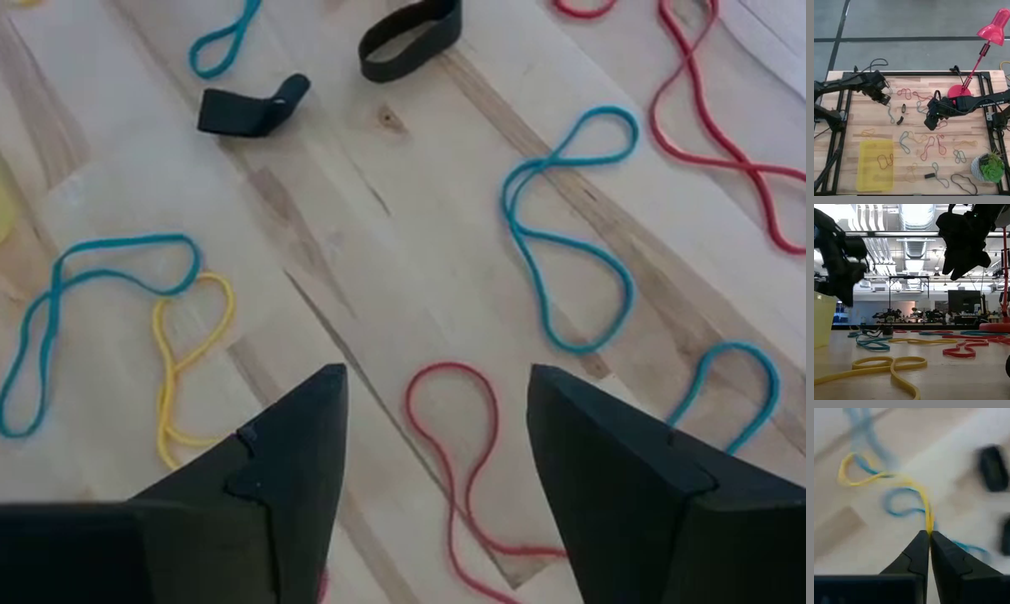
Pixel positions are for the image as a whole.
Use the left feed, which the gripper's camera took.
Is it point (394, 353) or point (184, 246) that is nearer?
point (394, 353)

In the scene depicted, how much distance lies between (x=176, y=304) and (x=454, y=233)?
0.446ft

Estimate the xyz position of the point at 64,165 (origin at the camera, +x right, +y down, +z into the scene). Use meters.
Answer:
(-0.178, -0.072, 0.284)

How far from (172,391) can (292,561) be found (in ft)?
0.671

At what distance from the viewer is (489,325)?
0.789 ft

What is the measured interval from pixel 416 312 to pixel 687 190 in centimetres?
13.1

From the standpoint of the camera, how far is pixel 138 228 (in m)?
0.271

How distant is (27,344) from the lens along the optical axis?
0.874ft

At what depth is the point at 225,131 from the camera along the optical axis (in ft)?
0.870

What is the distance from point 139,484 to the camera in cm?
24.6

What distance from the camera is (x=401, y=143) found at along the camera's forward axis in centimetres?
26.2

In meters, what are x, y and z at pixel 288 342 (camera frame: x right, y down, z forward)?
(-0.053, 0.019, 0.250)

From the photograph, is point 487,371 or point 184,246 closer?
point 487,371

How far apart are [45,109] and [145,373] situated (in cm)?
16.0

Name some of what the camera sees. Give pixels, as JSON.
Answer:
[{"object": "red band", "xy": [460, 439]}]

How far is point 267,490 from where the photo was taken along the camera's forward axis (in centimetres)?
6.0

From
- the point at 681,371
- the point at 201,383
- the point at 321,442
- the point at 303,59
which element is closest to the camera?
the point at 321,442

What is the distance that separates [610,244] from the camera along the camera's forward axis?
0.790 feet
